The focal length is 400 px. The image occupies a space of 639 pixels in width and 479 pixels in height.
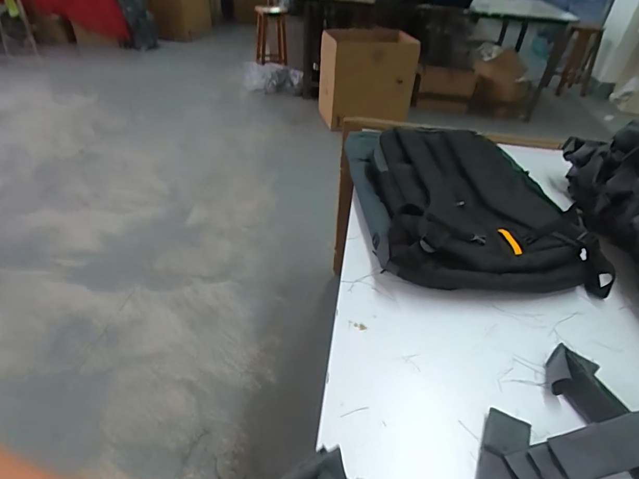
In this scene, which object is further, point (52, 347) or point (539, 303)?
point (52, 347)

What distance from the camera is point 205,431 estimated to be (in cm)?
124.5

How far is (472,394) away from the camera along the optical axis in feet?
1.640

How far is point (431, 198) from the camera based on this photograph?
0.706m

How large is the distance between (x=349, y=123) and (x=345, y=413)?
0.833 meters

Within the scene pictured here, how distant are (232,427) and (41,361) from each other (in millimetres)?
815

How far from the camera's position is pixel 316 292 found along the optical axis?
6.001 feet

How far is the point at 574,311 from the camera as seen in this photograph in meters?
0.632

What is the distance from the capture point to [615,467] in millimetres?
404

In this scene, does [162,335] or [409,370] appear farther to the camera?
[162,335]

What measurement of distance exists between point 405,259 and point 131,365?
49.66 inches

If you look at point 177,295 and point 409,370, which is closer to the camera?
point 409,370

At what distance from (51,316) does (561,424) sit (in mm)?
1822

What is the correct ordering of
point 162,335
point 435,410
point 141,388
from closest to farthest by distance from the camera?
point 435,410
point 141,388
point 162,335

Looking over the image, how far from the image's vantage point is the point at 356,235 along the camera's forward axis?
0.750 m

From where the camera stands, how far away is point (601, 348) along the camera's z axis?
58.1cm

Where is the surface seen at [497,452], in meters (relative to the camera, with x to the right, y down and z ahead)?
(0.192, 0.231, 0.435)

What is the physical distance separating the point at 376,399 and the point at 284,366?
1.032 metres

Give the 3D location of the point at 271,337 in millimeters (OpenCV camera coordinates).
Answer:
(-190, 387, 1597)

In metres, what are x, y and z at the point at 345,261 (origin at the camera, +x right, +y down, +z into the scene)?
(0.045, 0.037, 0.694)

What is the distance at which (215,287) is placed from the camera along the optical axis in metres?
1.864

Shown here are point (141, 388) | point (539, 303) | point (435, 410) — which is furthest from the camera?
point (141, 388)

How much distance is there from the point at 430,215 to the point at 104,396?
4.511 feet
